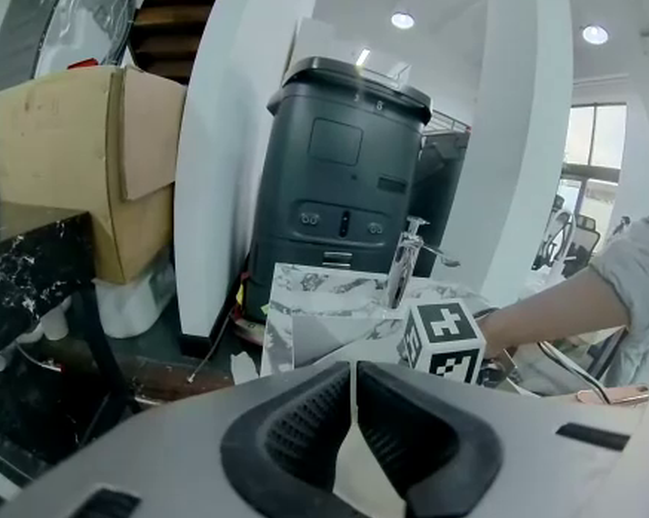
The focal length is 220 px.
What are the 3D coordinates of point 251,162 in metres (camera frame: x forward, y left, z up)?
(1.095, 0.383, 0.494)

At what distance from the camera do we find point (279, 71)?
4.092ft

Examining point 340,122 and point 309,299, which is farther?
point 340,122

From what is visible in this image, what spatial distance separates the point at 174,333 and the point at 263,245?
0.568 metres

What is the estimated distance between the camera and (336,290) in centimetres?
44.3

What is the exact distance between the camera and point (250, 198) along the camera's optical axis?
1.203m

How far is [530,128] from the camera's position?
15.48 inches

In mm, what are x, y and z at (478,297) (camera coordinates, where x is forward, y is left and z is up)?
(447, -358, -94)

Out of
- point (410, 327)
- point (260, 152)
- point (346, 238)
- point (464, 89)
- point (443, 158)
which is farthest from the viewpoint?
point (464, 89)

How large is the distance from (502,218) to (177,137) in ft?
3.013

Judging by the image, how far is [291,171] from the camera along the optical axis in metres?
0.679

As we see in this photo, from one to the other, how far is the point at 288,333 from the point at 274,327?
0.066 feet

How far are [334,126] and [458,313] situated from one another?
2.130 ft

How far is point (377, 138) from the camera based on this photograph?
2.210 ft

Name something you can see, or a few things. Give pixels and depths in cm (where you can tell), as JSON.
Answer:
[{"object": "cardboard box", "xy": [85, 172]}, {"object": "dark bin", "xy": [339, 189], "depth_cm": 70.9}]

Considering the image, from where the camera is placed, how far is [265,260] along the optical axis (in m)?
0.782

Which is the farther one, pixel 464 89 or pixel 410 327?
pixel 464 89

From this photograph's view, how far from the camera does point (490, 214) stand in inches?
21.13
